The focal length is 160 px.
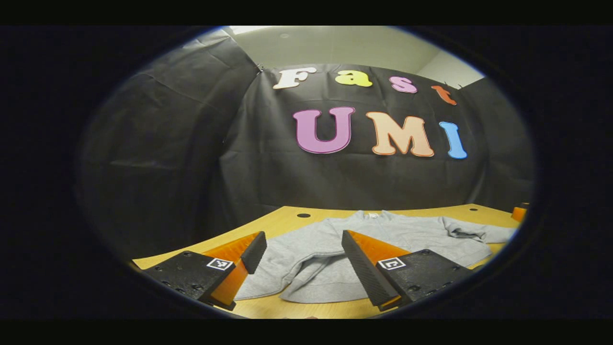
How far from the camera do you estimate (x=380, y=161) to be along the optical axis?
685 mm

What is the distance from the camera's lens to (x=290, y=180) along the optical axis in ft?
2.52

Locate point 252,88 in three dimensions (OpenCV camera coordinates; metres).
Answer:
(-0.371, -0.668, 0.811)

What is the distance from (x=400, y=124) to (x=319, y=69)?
0.65 m

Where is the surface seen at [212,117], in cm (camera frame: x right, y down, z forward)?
(-48.3, -34.6, 60.8)

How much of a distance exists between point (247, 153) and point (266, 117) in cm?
26.0

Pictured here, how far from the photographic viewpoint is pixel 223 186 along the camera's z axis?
773 mm

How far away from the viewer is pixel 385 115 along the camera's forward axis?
0.68m

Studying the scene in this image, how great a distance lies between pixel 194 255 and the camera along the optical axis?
0.218 feet

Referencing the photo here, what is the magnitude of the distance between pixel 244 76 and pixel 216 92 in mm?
278

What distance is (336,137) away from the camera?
0.72 m

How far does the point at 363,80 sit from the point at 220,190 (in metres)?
1.12

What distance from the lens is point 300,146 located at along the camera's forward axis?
2.506ft

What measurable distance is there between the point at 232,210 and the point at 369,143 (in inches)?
32.90

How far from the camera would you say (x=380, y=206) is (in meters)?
0.69

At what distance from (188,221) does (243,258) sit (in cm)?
70.9

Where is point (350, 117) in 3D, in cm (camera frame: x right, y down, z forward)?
(21.7, -34.7, 70.9)

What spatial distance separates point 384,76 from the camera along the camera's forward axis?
0.68 metres
